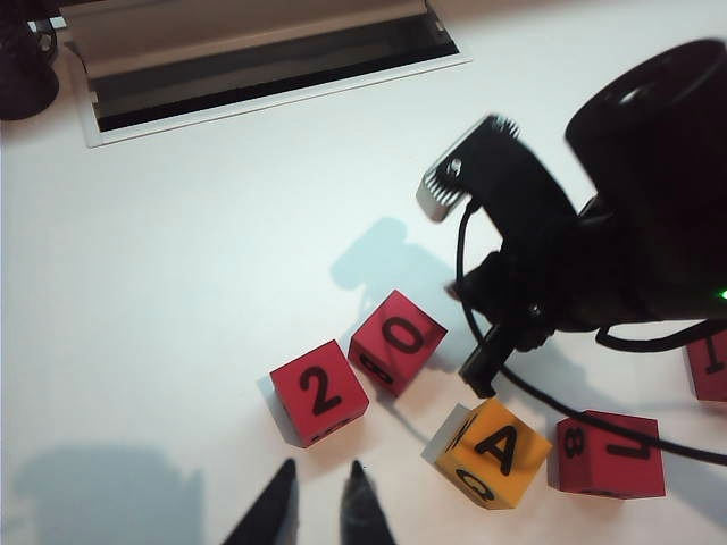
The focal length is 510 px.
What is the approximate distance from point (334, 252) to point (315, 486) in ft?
0.62

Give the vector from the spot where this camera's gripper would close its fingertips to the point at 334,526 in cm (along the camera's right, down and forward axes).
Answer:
(-1.7, 13.6, 26.2)

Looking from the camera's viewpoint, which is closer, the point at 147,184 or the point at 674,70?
the point at 674,70

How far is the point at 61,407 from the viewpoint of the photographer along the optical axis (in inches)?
14.61

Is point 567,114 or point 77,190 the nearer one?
point 77,190

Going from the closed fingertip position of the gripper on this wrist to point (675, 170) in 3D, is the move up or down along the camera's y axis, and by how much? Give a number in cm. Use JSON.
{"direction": "up", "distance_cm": 7.4}

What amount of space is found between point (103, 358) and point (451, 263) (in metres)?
0.29

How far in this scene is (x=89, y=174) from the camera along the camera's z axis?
0.46 metres

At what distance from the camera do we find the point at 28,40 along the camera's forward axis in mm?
436

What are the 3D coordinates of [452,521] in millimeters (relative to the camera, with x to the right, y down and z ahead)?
(56, 176, 367)

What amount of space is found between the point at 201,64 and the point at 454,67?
0.868 ft

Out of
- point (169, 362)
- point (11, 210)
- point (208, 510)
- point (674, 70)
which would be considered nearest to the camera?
point (674, 70)

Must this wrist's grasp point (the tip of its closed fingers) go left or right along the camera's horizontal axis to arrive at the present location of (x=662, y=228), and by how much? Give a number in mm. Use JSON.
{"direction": "right", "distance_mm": 122}

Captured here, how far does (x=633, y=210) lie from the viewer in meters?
0.20

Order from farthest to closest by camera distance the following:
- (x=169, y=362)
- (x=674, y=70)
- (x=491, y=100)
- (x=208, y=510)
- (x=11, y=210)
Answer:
1. (x=491, y=100)
2. (x=11, y=210)
3. (x=169, y=362)
4. (x=208, y=510)
5. (x=674, y=70)

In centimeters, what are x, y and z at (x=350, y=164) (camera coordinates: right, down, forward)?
(-2.2, -10.4, 49.0)

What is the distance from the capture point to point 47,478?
0.35 metres

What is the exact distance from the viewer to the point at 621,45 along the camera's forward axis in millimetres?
604

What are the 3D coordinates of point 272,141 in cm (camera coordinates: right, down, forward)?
(-9.6, -12.6, 49.1)

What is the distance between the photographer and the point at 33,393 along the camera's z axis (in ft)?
1.22

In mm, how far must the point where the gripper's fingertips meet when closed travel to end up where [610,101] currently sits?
179

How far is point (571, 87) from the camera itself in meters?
0.56

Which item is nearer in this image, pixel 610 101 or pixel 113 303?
pixel 610 101

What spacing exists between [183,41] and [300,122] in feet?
0.49

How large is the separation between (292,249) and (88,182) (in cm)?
18.8

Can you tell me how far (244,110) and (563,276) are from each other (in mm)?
362

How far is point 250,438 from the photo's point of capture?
37.6cm
